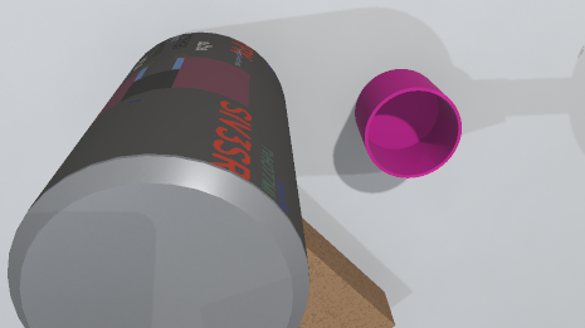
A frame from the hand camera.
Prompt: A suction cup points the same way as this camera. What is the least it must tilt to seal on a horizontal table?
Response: Around 26°

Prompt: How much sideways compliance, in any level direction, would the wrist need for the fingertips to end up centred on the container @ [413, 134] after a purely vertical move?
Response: Around 4 cm

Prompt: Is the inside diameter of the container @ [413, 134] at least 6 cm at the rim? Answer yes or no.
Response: No

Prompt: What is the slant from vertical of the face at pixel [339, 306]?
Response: Around 90°

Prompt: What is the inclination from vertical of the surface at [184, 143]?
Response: Around 0°

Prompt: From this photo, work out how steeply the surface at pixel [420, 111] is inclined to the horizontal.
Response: Around 0°

